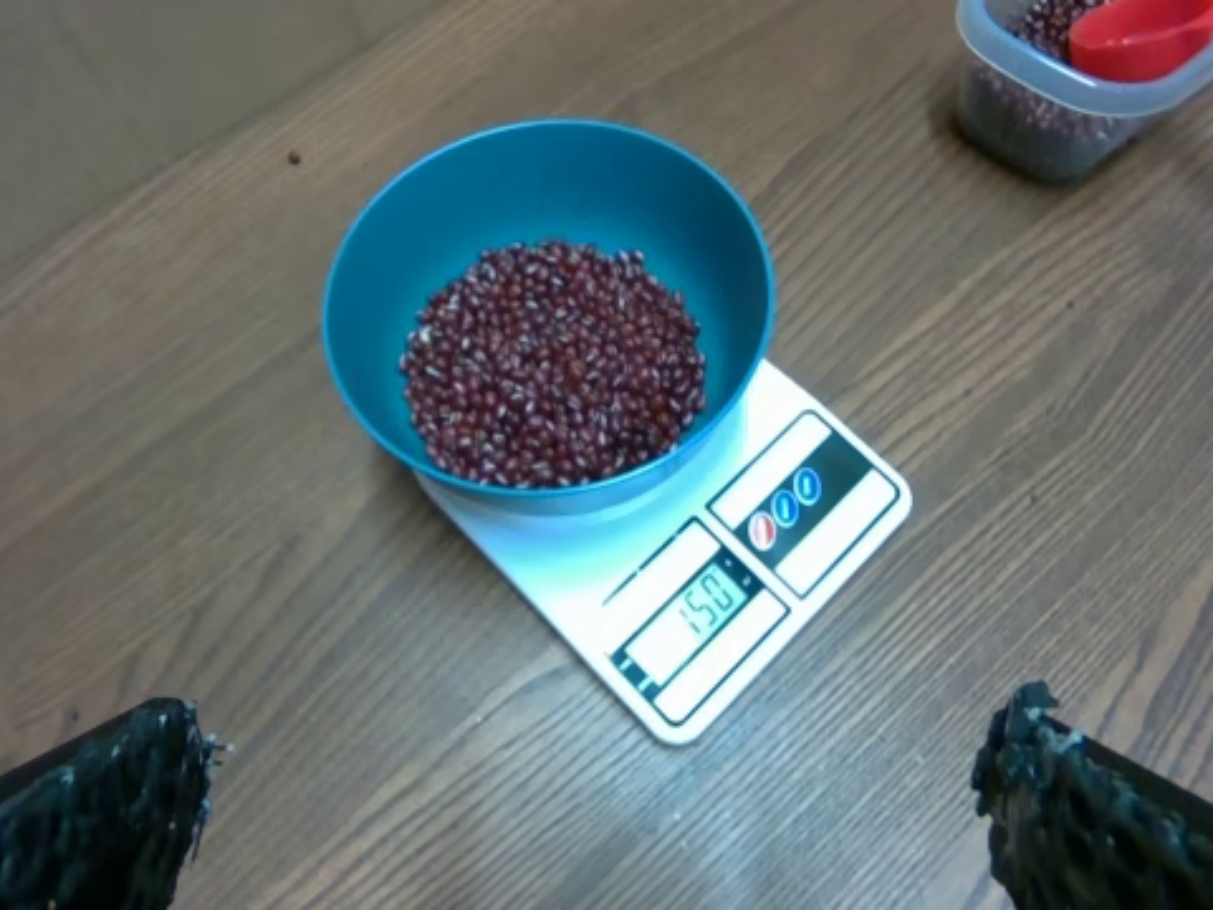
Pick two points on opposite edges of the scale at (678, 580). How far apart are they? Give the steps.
Real span ≈ 15.0 cm
Edge pixels: (546, 621), (787, 380)
Span in the image = √((787 − 546)² + (621 − 380)²) = 341 px
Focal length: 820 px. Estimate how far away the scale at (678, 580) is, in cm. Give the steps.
Distance = focal length × real span ÷ span in the image = 820 × 15.0 ÷ 341 = 36.1 cm
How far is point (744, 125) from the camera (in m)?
0.470
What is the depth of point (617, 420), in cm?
33.0
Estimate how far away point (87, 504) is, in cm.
38.9
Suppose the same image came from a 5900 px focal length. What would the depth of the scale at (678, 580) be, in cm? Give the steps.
Distance = focal length × real span ÷ span in the image = 5900 × 15.0 ÷ 341 = 259.5 cm
